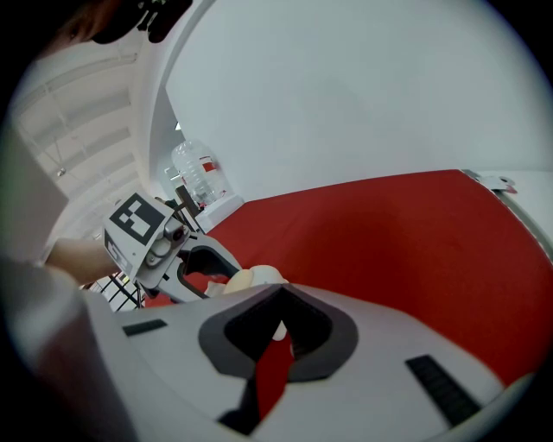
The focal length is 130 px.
Seen from the camera, pixel (373, 168) lies at a depth of 17 inches.
The soap near (255, 277) sits 7 inches from the camera.
Pixel (279, 123) lies at roughly 20 inches from the camera.
Looking at pixel (234, 249) and pixel (239, 110), the one further back is pixel (239, 110).
